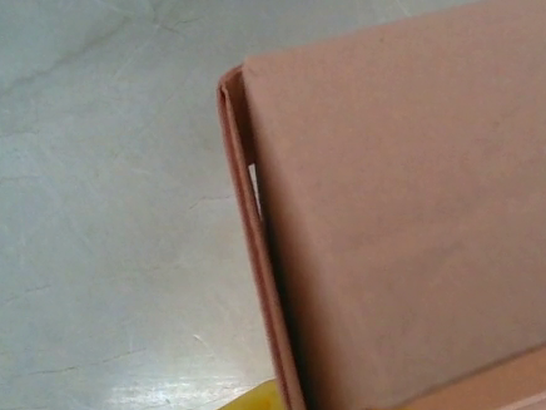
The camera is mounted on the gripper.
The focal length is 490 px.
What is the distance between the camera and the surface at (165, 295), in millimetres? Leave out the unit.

196

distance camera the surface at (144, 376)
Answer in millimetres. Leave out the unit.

201

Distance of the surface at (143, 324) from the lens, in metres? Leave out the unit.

0.197

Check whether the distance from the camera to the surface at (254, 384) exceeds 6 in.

yes

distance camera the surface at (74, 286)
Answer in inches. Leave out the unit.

7.5

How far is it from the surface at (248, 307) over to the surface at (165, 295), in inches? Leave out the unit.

1.3

